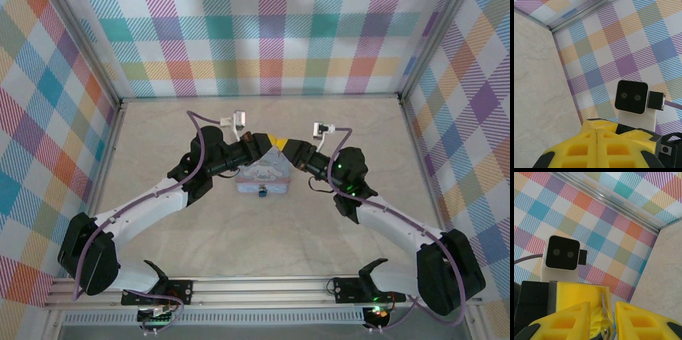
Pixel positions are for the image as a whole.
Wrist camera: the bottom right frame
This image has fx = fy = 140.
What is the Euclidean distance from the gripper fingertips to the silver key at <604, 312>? 6 mm away.
